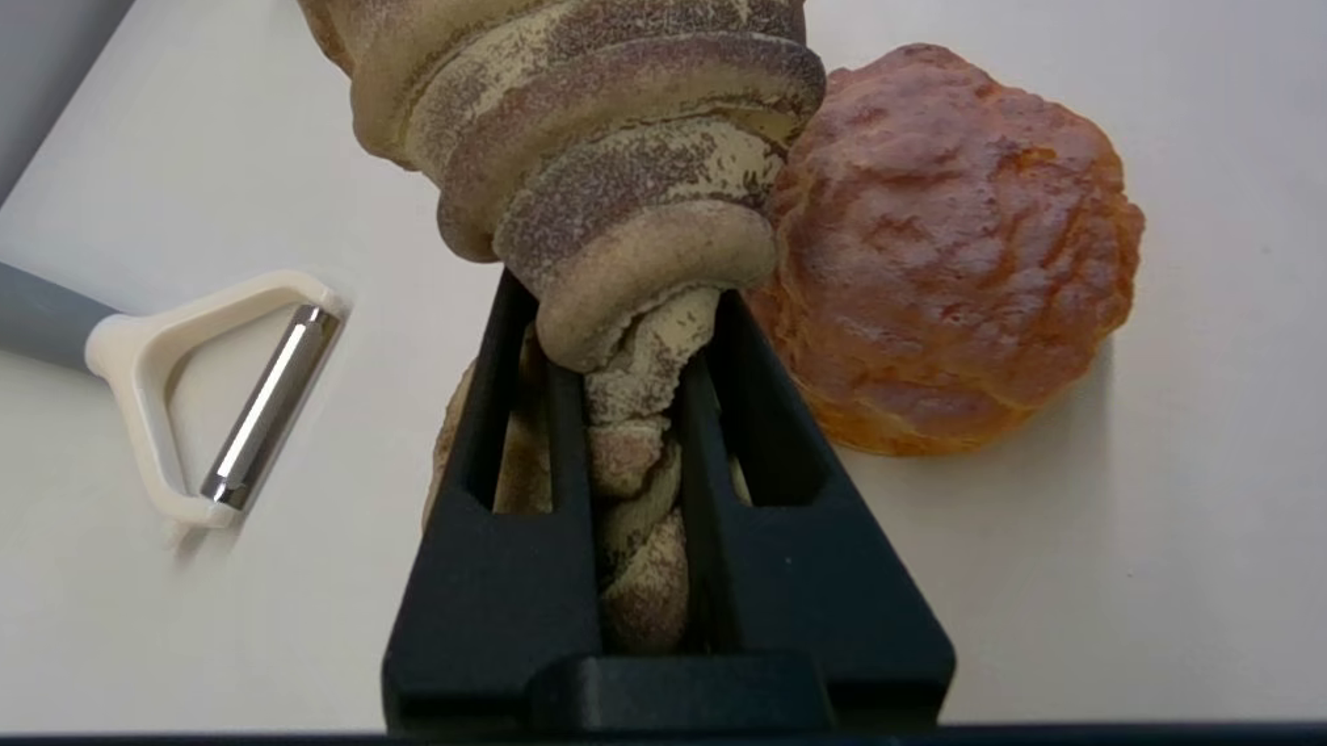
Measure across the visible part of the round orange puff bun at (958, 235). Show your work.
Real size ~ 6.9 cm
Endpoints: (854, 449), (1028, 93)
Size in pixels = sqrt((1028 - 854)**2 + (449 - 93)**2) = 396 px
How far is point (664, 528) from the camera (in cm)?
8.5
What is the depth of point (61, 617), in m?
0.201
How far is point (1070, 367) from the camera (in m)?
0.132
